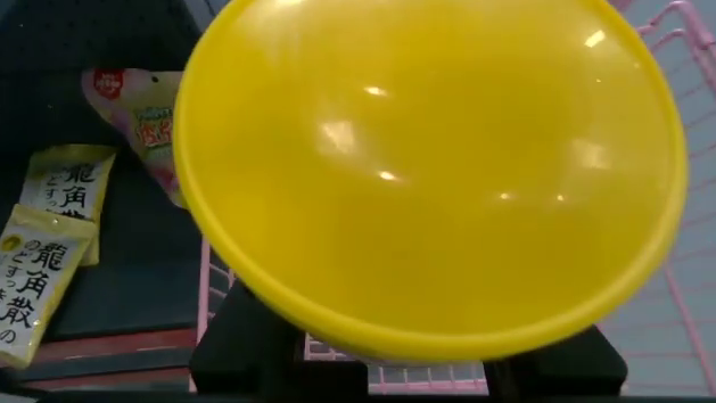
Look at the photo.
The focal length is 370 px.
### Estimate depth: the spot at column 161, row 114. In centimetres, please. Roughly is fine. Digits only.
43

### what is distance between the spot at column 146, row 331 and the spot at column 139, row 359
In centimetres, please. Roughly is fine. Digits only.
5

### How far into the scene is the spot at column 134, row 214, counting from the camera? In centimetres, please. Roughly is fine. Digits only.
55

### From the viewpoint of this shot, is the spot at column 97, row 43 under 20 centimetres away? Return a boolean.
False

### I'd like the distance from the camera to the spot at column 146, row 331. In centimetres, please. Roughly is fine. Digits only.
50

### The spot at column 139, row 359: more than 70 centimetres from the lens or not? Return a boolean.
False

